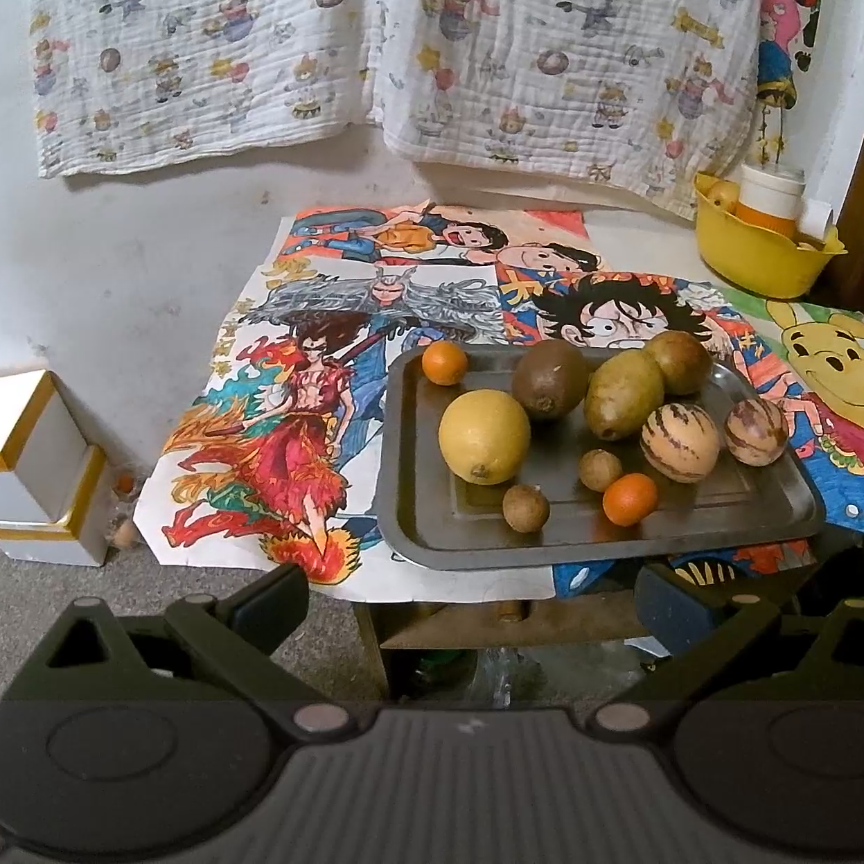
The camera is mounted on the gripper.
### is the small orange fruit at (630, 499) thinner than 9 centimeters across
yes

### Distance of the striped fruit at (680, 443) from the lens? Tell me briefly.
It's roughly 30.6 centimeters from the lens.

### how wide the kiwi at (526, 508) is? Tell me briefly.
About 2.7 centimeters across.

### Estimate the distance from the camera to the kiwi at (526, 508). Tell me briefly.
Around 28.7 centimeters.

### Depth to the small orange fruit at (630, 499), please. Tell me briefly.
Somewhere near 28.9 centimeters.

